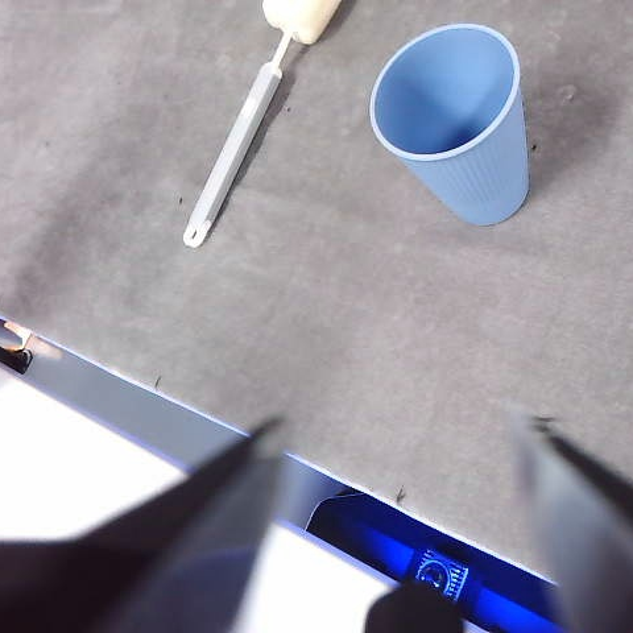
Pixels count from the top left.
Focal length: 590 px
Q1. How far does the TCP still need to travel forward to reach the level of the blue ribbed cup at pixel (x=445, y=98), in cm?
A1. I'd say 27.5 cm.

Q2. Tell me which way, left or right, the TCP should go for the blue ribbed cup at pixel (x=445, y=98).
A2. That's right.

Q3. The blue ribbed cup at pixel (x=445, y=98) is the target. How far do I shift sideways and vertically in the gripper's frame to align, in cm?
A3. You'd move 2.6 cm to the right and 6.4 cm up.

